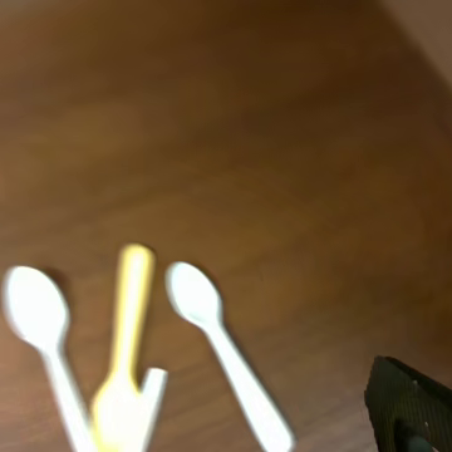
How far must the fingertips go to be at the white spoon near (193, 294) in mm? 243mm
How far must you still advance to be level with the outermost spoon near (34, 306) in mm? 192mm
Gripper-to-yellow spoon near (118, 413) alignment offset, please. (Unit: mm) left 43mm / down 184mm
Does the TCP fall short of the yellow spoon near (118, 413) after 80mm along its heading? yes
The outermost spoon near (34, 306) sits on which side of the fingers, left or right? left
